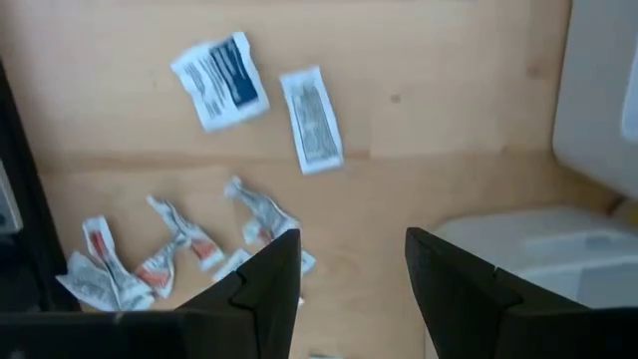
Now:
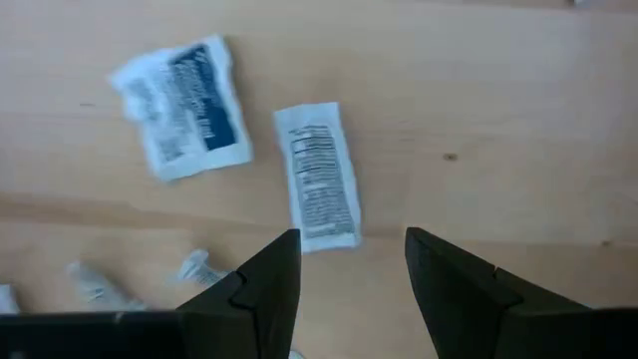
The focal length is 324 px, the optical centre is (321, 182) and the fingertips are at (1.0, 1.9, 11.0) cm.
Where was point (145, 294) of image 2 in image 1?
[200, 217]
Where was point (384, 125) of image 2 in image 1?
[350, 80]
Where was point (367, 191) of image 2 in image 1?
[344, 126]
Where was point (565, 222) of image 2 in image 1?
[475, 137]
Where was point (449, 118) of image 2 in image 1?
[391, 73]
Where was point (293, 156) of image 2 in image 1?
[294, 106]
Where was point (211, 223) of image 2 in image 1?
[242, 159]
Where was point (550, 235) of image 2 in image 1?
[467, 147]
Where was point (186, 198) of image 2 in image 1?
[225, 143]
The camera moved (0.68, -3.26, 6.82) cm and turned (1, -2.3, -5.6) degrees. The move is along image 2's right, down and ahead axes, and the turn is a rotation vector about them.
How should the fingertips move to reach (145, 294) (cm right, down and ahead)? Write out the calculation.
Same point in image 1: (200, 217)
Lens distortion: small
With the camera's turn undone = (200, 217) rotated by (-1, 2.3, 5.6) degrees = (211, 211)
Parallax in y = 211 - 294 = -83 px
Pixels from centre = 211 - 182 = 29 px
Depth = (focal length · move down - pixels from centre · move ahead) / parallax = (324 · (-3.26) - 29 · 6.82) / (-83) = (-1056.24 - 197.78) / (-83) = -1254.02 / (-83) = 15.1 cm
Right of the camera = (x - centre x) · depth / focal length = (145 - 321) · 15.1 / 324 = -8.2 cm
Down from the camera = (y - centre y) · depth / focal length = (294 - 182) · 15.1 / 324 = 5.2 cm
From the fingertips = (right, down, depth) - fingertips = (-8.2, 5.2, 15.1) - (1.0, 1.9, 11.0) = (-9.2, 3.3, 4.1) cm
Between the fingers? no
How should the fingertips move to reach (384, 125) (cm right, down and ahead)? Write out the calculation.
Same point in image 1: (350, 80)
Lens distortion: small
With the camera's turn undone = (350, 80) rotated by (-1, 2.3, 5.6) degrees = (373, 90)
Parallax in y = 90 - 125 = -35 px
Pixels from centre = 90 - 182 = -92 px
Depth = (focal length · move down - pixels from centre · move ahead) / parallax = (324 · (-3.26) - (-92) · 6.82) / (-35) = (-1056.24 - (-627.44)) / (-35) = -428.8 / (-35) = 12.3 cm
Right of the camera = (x - centre x) · depth / focal length = (384 - 321) · 12.3 / 324 = 2.4 cm
Down from the camera = (y - centre y) · depth / focal length = (125 - 182) · 12.3 / 324 = -2.2 cm
From the fingertips = (right, down, depth) - fingertips = (2.4, -2.2, 12.3) - (1.0, 1.9, 11.0) = (1.4, -4.1, 1.3) cm
Between the fingers? no
